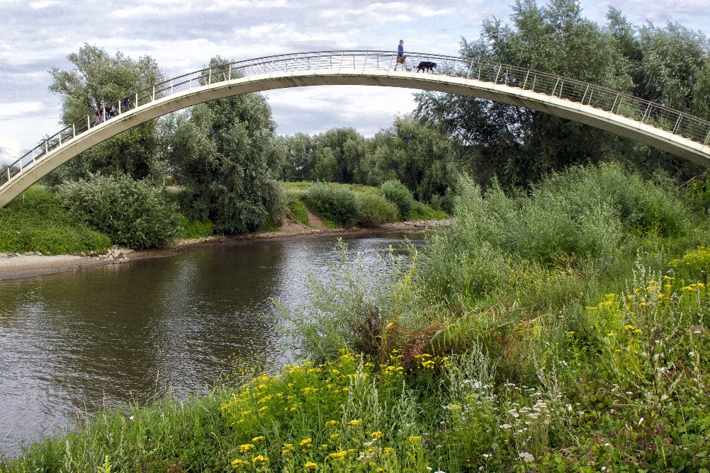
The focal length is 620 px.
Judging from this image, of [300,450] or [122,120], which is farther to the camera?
[122,120]

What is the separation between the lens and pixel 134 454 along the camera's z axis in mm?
6089

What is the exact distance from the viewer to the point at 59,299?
19.5 m

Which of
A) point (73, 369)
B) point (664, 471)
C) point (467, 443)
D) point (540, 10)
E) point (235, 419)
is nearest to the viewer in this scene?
point (664, 471)

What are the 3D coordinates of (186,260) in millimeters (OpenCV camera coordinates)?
(-8227, 1178, 29636)

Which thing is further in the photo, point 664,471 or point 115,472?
point 115,472

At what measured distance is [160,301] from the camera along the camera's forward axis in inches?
749

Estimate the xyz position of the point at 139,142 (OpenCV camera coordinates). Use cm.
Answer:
(-1252, -545, 3493)

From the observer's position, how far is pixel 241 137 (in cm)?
3851

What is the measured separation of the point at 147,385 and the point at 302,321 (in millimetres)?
3659

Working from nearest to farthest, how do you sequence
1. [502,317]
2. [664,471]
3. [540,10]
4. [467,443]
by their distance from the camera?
[664,471] < [467,443] < [502,317] < [540,10]

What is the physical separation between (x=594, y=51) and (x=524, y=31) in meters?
3.00

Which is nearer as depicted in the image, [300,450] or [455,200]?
[300,450]

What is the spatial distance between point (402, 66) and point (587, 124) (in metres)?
8.00

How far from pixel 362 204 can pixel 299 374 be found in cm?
4288

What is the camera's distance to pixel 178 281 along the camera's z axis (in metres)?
23.3

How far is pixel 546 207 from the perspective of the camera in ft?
54.4

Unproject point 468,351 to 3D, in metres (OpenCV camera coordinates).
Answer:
(1.30, 1.33, 7.32)

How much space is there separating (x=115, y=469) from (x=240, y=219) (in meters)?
34.3

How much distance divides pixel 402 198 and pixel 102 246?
95.2 feet

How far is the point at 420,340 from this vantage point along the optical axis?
7.51 metres

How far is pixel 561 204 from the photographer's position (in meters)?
17.0

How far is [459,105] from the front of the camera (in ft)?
95.9
